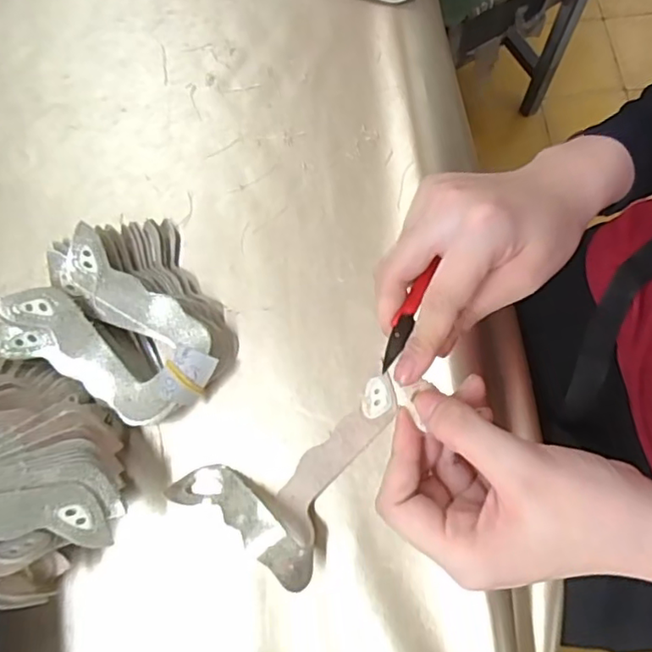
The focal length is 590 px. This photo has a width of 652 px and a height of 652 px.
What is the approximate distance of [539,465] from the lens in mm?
239

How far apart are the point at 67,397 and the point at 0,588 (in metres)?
0.099

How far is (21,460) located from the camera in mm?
347

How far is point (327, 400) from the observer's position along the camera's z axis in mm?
403

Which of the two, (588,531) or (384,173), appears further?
(384,173)

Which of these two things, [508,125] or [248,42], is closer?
[248,42]

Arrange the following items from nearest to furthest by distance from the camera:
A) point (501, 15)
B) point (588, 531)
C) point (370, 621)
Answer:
point (588, 531), point (370, 621), point (501, 15)

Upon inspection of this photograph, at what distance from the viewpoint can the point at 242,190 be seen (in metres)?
0.437

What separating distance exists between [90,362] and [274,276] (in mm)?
124

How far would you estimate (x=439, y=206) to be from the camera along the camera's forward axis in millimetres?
275

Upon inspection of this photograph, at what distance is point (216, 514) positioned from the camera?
1.293ft

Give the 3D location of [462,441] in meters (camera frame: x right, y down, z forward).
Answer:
(0.057, 0.046, 0.247)

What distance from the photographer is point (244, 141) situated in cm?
44.3

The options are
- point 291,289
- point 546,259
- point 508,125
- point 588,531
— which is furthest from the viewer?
point 508,125

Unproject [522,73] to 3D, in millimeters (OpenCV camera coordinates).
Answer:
(386, -499, 1081)

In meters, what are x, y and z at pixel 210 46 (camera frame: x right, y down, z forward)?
(-0.092, -0.223, 0.462)

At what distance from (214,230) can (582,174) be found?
0.254 m

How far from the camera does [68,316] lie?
38.6 centimetres

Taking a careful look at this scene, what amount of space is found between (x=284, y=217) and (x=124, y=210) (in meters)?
0.115

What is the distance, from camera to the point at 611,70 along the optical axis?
1187mm

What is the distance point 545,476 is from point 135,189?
34.5 cm

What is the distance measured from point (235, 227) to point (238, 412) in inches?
5.04

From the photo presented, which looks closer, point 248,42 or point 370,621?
point 370,621
